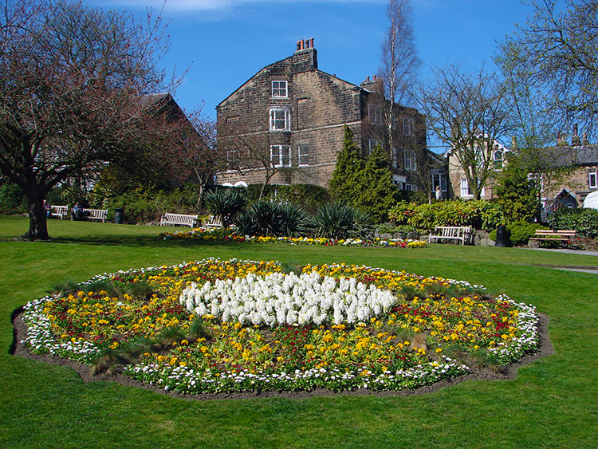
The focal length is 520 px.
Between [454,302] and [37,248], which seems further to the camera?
[37,248]

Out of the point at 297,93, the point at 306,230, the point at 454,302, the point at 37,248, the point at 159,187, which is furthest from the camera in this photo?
the point at 297,93

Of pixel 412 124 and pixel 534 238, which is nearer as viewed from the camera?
pixel 534 238

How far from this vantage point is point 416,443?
459cm

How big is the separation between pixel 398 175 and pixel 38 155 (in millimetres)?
28568

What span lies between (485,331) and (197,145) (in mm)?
25918

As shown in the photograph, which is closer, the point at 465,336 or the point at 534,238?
the point at 465,336

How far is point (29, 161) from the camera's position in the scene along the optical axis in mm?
15805

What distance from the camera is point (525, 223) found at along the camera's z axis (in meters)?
23.3

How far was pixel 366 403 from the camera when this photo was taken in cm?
543

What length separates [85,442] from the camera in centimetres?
456

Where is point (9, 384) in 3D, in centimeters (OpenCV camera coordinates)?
(-315, 175, 566)

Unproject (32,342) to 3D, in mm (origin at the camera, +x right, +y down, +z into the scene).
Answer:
(-3551, 1571, 6918)

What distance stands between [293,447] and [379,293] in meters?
4.58

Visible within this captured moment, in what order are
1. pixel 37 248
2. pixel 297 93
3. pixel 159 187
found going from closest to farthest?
pixel 37 248 → pixel 159 187 → pixel 297 93

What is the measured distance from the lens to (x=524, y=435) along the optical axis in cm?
473

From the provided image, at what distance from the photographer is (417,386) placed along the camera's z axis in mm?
5910

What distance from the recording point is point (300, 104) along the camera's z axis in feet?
132

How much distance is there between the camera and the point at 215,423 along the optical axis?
4.95 metres

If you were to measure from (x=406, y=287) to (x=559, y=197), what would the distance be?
39177 millimetres

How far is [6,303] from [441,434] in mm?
7380

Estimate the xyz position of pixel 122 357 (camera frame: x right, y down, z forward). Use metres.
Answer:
(-2.18, 1.64, 6.41)

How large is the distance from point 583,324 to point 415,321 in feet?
8.83
